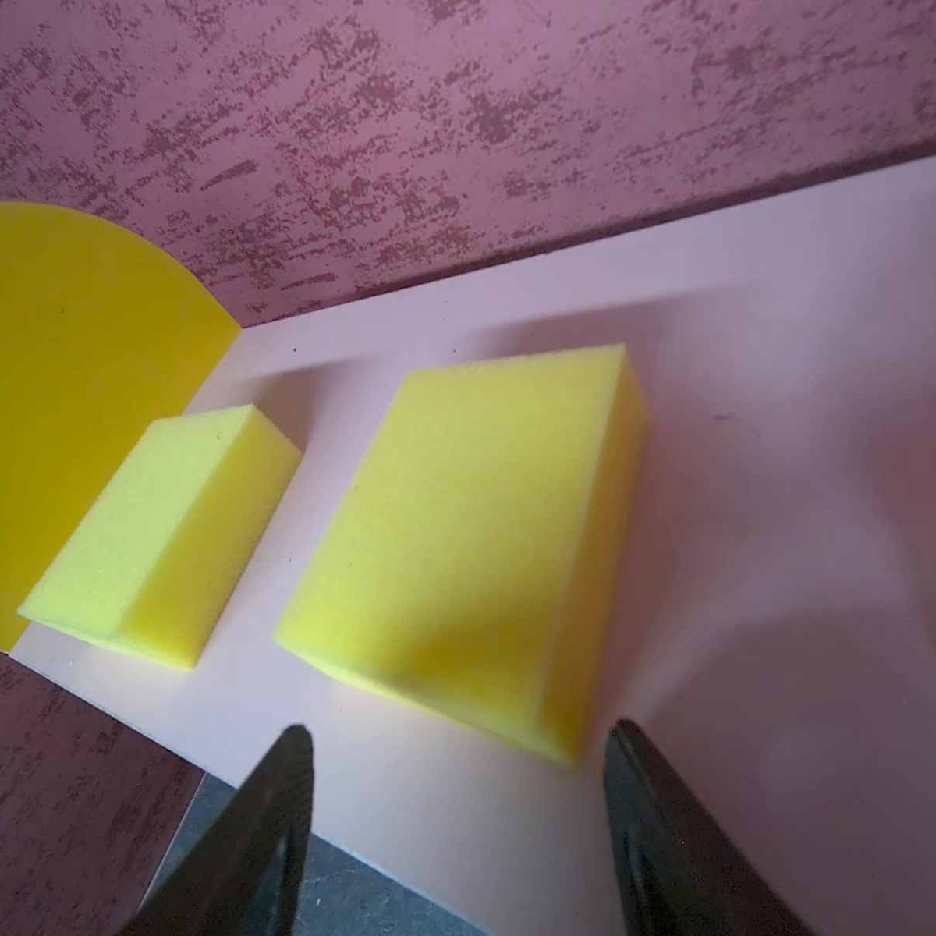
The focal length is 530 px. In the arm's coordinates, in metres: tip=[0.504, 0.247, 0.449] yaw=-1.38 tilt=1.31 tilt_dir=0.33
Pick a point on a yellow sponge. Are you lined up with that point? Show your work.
Yellow sponge: at (452, 599)
Spot straight below the gripper: (497, 791)
Error right in the image: about 0.004 m
Error up in the image: about 0.027 m
Image right, in the arm's axes = (cos(yaw), sin(yaw)) = (cos(-1.38), sin(-1.38)) = (0.190, -0.982)
Image up, in the arm's axes = (-sin(yaw), cos(yaw)) = (0.982, 0.190)
Move = error right * image right + error up * image up = 0.004 * (0.190, -0.982) + 0.027 * (0.982, 0.190) = (0.027, 0.001) m
Target = tip + move = (0.504, 0.247) + (0.027, 0.001) = (0.531, 0.248) m
Distance to move = sqrt(0.027^2 + 0.001^2) = 0.027 m
Lined up (within 0.02 m)? 0.027 >= 0.02, so no
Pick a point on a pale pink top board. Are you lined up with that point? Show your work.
Pale pink top board: at (831, 320)
Spot straight below the gripper: (497, 791)
Error right in the image: about 0.104 m
Error up in the image: about 0.086 m
Image right, in the arm's axes = (cos(yaw), sin(yaw)) = (cos(-1.38), sin(-1.38)) = (0.190, -0.982)
Image up, in the arm's axes = (-sin(yaw), cos(yaw)) = (0.982, 0.190)
Move = error right * image right + error up * image up = 0.104 * (0.190, -0.982) + 0.086 * (0.982, 0.190) = (0.104, -0.086) m
Target = tip + move = (0.504, 0.247) + (0.104, -0.086) = (0.608, 0.161) m
Distance to move = sqrt(0.104^2 + (-0.086)^2) = 0.135 m
Lined up (within 0.02 m)? 0.135 >= 0.02, so no
